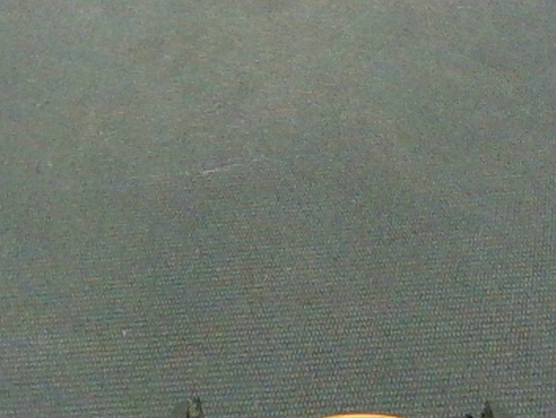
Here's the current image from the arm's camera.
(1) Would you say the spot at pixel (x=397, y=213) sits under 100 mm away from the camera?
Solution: nope
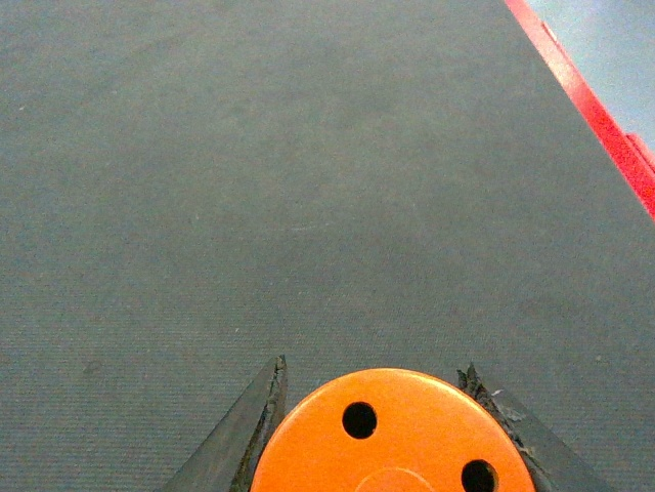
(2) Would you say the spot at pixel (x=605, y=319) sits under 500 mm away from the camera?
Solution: yep
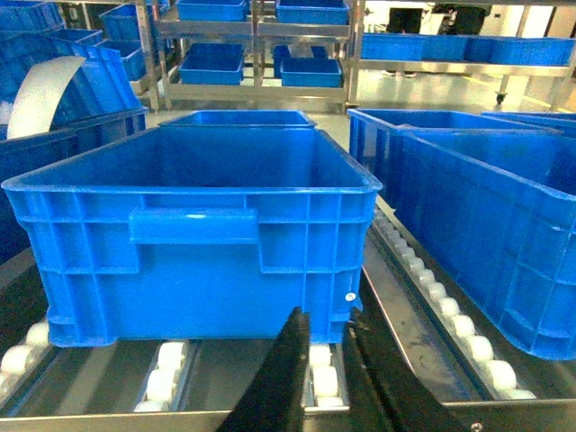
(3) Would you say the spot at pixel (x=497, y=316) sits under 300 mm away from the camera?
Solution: nope
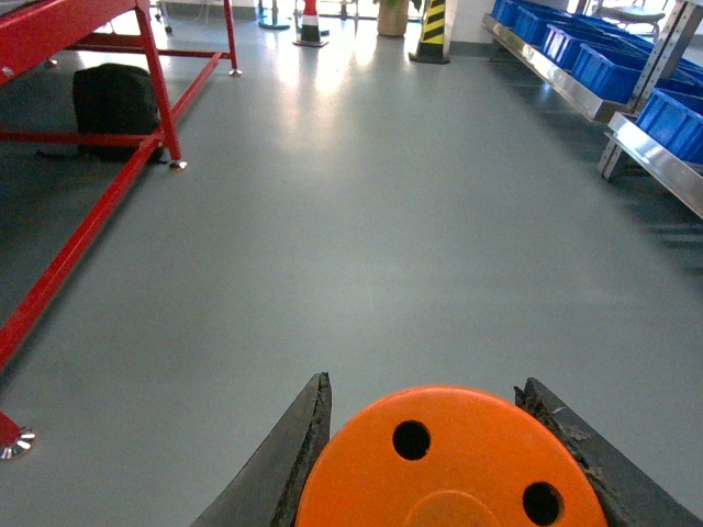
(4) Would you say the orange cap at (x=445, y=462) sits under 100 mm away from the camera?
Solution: yep
